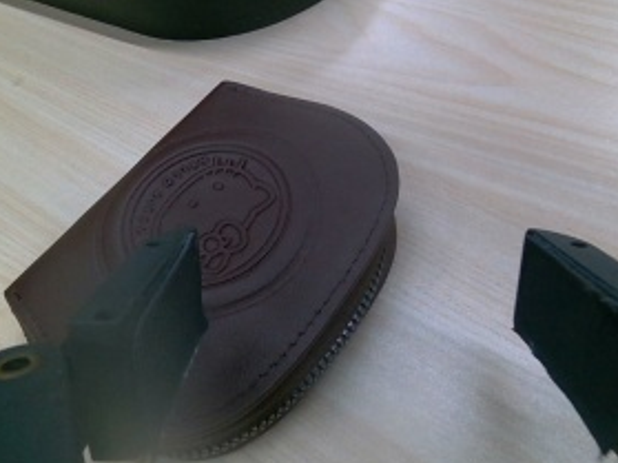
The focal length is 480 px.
Q: Order the spot at pixel x=107, y=187 and the spot at pixel x=286, y=300 by distance to the camera: which is closest?
A: the spot at pixel x=286, y=300
Q: What's the depth to the spot at pixel x=417, y=302?
A: roughly 141 mm
Q: Estimate the distance that separates the spot at pixel x=559, y=103 and the spot at pixel x=58, y=331.
A: roughly 172 mm
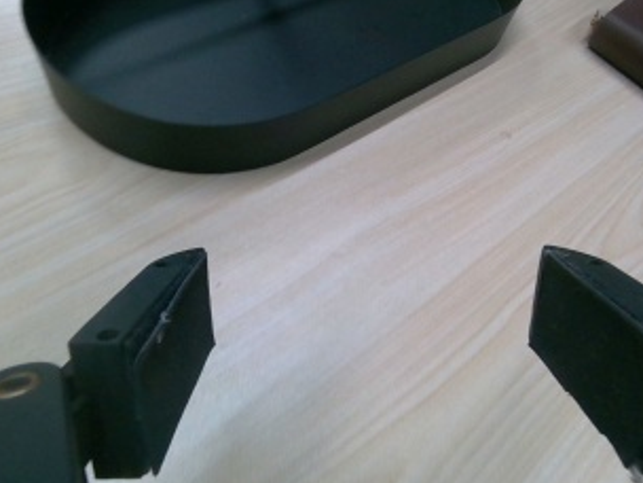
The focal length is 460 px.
Q: Order the spot at pixel x=3, y=259 and the spot at pixel x=142, y=464 by distance to the camera: which is closest?
A: the spot at pixel x=142, y=464
Q: What's the depth to the spot at pixel x=273, y=229?
A: roughly 192 mm
Q: Estimate the distance that separates the spot at pixel x=9, y=439 and the spot at pixel x=519, y=153.
A: roughly 245 mm
